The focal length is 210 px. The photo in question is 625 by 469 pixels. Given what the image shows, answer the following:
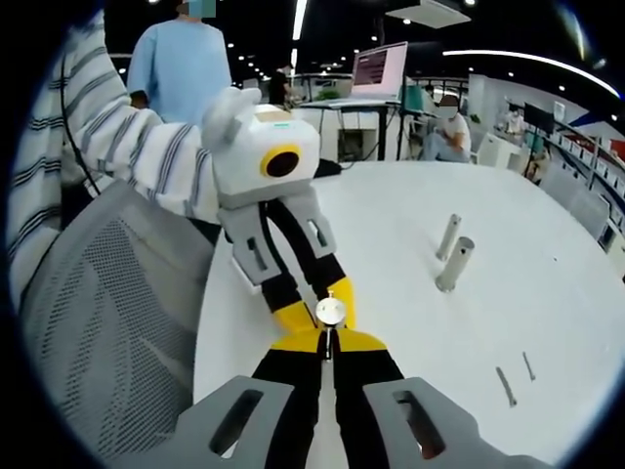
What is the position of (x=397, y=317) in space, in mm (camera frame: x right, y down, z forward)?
(72, 77, 181)

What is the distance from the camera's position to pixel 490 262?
22.6cm

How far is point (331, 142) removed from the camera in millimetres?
1785

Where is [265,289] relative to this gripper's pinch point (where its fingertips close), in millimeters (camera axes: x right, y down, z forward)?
(-45, -25, 14)

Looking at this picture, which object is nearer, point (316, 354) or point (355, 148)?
point (316, 354)

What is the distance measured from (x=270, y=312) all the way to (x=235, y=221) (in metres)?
0.10

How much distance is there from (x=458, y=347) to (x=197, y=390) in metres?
0.24

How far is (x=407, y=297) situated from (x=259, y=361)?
0.16m

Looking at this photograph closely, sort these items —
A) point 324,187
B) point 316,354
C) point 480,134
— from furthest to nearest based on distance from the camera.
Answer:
point 480,134
point 324,187
point 316,354

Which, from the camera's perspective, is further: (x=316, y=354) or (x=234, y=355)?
(x=234, y=355)

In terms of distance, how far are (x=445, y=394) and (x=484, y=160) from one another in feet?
11.30

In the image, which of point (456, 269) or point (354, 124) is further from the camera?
point (354, 124)

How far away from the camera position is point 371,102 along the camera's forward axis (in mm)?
523

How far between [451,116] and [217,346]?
2.49 metres

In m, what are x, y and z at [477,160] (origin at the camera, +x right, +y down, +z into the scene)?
(1.768, -0.891, 1.776)

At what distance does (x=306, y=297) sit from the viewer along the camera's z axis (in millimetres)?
207

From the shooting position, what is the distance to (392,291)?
207 millimetres

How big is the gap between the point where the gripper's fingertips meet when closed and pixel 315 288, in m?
0.05

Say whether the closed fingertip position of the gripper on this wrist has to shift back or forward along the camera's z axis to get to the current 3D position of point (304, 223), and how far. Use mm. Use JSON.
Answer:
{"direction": "forward", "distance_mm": 39}

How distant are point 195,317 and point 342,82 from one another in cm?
556.3

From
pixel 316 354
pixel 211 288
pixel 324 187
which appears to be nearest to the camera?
pixel 316 354

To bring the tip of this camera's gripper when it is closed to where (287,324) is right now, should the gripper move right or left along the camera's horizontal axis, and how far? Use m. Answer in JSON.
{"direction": "left", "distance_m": 0.030}

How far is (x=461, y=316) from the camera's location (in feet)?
0.56

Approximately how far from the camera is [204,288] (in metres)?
0.23

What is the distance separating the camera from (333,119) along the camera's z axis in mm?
1667

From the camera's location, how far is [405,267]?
0.764 ft

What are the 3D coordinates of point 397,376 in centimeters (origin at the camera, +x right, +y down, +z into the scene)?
(2.9, 5.4, 6.4)
